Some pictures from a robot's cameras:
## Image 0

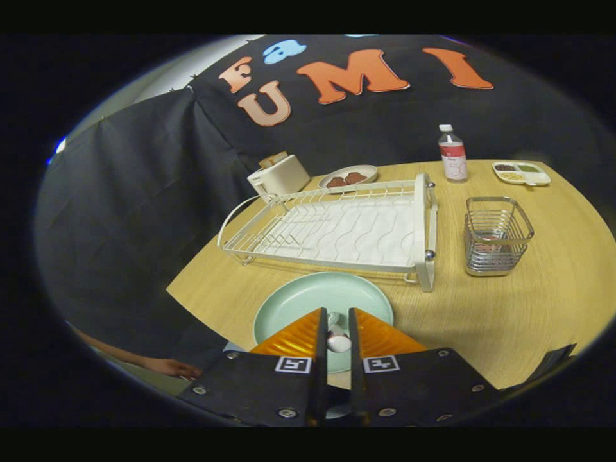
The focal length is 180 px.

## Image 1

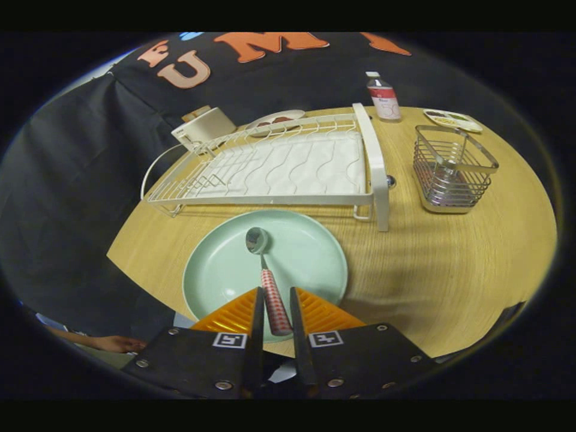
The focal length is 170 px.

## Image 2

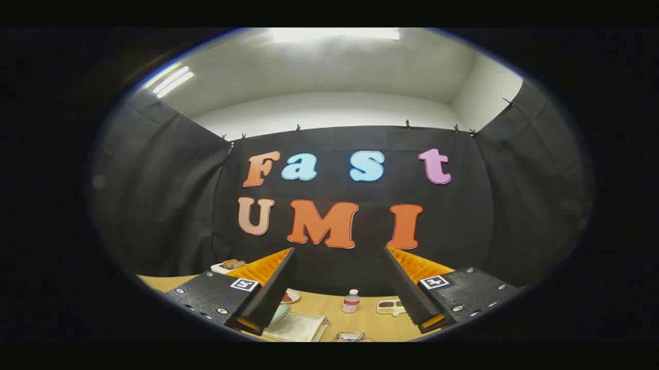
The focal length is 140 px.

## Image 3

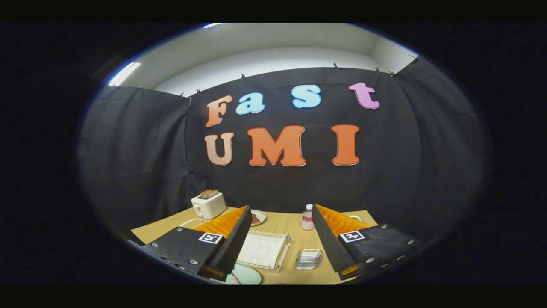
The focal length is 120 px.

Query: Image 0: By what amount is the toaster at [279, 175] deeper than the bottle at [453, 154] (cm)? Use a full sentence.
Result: The depth of the toaster at [279, 175] minus the depth of the bottle at [453, 154] comes out to 35.2 centimeters.
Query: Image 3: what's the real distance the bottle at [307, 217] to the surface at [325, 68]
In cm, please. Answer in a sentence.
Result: distance from the bottle at [307, 217] to the surface at [325, 68] is roughly 91.8 centimeters
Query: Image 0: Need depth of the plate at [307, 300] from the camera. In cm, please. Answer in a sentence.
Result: From the lens, the plate at [307, 300] is about 28.3 centimeters away.
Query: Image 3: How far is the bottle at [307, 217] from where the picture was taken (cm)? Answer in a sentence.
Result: The bottle at [307, 217] appears at a camera distance of 47.7 centimeters.
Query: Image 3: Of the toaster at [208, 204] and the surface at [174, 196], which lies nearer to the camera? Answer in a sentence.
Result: Of the toaster at [208, 204] and the surface at [174, 196], the lower depth value goes to the toaster at [208, 204].
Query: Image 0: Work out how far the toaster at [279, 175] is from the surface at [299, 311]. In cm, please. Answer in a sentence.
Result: In the real scene, the toaster at [279, 175] and the surface at [299, 311] are separated by 54.3 centimeters, point to point.
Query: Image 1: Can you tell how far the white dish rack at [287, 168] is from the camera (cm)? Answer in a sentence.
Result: The scene depth at the white dish rack at [287, 168] is 32.6 centimeters.
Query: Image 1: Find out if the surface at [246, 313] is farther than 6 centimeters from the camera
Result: Yes
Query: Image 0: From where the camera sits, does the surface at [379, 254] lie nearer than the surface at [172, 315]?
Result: Yes
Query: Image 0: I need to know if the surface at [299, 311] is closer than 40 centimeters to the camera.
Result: Yes
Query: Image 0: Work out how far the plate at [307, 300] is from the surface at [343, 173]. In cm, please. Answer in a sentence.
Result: From the plate at [307, 300] to the surface at [343, 173] it is 53.1 centimeters.
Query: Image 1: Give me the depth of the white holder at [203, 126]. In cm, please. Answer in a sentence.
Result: The white holder at [203, 126] lies at roughly 50.5 centimeters from the camera.
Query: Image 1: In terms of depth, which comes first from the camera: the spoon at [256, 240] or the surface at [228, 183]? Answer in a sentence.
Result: The spoon at [256, 240] and the surface at [228, 183] differ in depth, and the closer of them is the spoon at [256, 240].
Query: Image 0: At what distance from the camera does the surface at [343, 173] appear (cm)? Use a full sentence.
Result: The distance from the camera to the surface at [343, 173] comes out to 66.5 centimeters.
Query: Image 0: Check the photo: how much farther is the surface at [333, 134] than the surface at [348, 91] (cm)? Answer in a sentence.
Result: The surface at [333, 134] sits deeper in the scene than the surface at [348, 91], by 16.1 centimeters.
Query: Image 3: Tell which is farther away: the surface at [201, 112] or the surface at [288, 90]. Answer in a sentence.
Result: Of the pair the surface at [201, 112] and the surface at [288, 90], the one farther out is the surface at [201, 112].
